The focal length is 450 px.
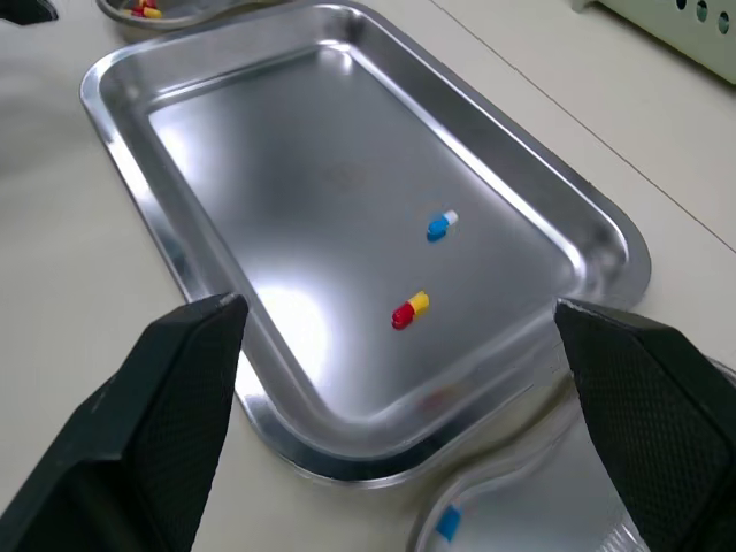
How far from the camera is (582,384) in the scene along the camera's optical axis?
0.091m

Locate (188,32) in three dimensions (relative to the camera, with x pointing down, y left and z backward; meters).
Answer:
(-0.170, 0.125, -0.308)

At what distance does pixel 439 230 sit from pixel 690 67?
11.93 inches

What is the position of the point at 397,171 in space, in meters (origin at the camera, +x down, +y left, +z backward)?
(-0.066, -0.018, -0.280)

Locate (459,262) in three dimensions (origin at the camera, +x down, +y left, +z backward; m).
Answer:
(-0.008, -0.049, -0.245)

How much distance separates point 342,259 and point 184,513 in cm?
18.0

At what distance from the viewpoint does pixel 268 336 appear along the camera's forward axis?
209 mm

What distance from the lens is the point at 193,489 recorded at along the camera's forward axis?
2.81 inches

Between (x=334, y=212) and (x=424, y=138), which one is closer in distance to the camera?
(x=334, y=212)

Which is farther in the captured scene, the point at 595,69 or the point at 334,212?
the point at 595,69

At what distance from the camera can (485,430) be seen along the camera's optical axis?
0.588 feet

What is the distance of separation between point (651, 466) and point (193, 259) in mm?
196

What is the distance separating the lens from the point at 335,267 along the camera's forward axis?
23.8cm

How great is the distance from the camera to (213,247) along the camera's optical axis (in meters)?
0.233

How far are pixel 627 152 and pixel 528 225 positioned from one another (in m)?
0.110

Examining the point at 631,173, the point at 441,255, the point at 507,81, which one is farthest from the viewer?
the point at 507,81

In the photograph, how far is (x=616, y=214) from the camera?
0.784 feet

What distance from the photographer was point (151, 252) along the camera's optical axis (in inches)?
9.27

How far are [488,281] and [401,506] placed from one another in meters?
0.121

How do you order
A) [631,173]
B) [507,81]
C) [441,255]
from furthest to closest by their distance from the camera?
[507,81] > [631,173] > [441,255]

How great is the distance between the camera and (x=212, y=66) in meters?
0.316

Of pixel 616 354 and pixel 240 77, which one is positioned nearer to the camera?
pixel 616 354

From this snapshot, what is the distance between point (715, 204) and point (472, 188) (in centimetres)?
15.8
